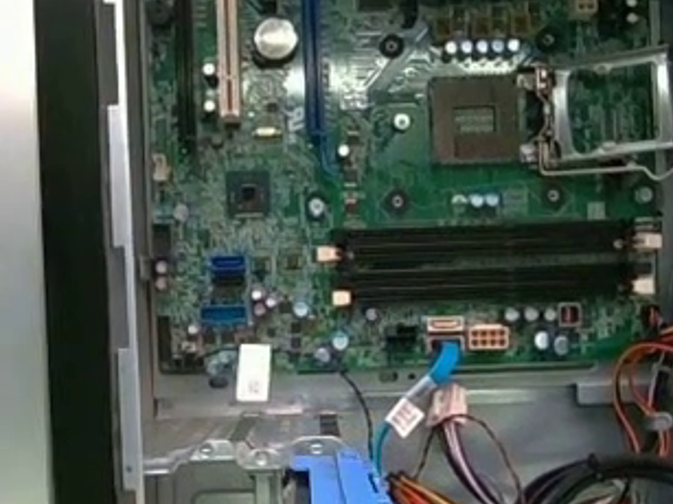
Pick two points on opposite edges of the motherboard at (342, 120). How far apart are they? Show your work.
Real size ≈ 24.4 cm
Edge pixels: (146, 123), (659, 116)
Size in pixels = √((659 − 146)² + (123 − 116)²) = 513 px
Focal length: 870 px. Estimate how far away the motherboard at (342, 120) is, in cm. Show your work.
Distance from the camera = focal length × real size / size in pixels = 870 × 24.4 / 513 = 41.4 cm
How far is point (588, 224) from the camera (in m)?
0.410
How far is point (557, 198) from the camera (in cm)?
41.5
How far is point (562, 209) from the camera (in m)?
0.415
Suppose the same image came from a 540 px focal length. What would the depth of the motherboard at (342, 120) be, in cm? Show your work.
Distance from the camera = focal length × real size / size in pixels = 540 × 24.4 / 513 = 25.7 cm
